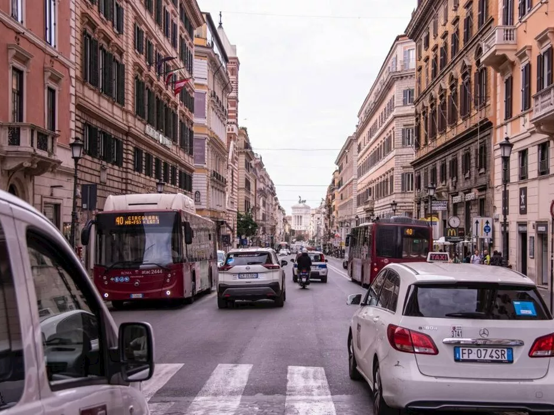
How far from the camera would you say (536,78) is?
29747 mm

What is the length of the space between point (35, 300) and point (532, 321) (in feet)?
16.9

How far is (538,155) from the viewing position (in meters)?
29.6

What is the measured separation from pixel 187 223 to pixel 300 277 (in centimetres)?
1046

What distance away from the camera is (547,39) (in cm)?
2817

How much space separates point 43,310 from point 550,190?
91.5 ft

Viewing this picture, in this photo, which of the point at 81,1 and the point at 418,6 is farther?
the point at 418,6

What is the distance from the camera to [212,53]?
216 ft

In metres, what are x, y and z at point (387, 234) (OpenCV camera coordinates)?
(4.82, 1.17, 30.20)

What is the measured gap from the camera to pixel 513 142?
32.6 metres

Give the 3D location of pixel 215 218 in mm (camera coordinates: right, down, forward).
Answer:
(-6070, 1090, 70136)

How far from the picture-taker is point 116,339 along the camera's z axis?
12.1 ft

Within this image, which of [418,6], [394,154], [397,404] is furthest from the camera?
[394,154]

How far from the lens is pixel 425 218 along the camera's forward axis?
51558mm

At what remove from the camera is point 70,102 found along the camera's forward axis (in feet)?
95.5

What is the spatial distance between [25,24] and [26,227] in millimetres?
23939

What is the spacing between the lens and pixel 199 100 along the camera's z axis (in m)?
64.2

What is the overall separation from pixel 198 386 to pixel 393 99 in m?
64.1

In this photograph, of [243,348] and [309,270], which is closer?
[243,348]

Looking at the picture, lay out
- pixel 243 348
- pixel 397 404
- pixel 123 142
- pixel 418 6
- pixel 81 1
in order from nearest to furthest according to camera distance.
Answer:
pixel 397 404 < pixel 243 348 < pixel 81 1 < pixel 123 142 < pixel 418 6

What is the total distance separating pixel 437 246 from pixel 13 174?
2733 cm

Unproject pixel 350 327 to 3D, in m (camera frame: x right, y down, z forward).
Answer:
(1.01, 1.64, 9.55)

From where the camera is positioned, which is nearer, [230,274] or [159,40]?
[230,274]
